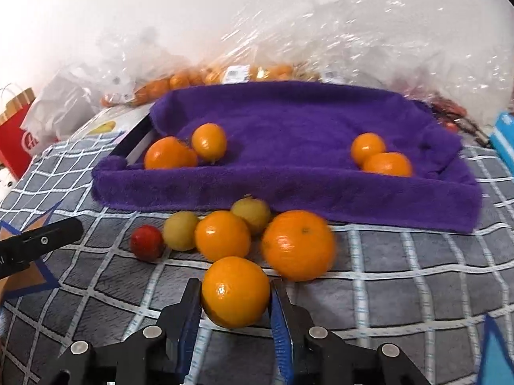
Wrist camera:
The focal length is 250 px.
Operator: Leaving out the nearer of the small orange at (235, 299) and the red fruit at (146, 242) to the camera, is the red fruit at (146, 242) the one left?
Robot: yes
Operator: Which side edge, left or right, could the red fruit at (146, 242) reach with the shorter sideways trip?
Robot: left
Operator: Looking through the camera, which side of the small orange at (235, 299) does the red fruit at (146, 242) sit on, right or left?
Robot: left
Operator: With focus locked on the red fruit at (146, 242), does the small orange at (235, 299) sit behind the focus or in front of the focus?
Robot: in front of the focus
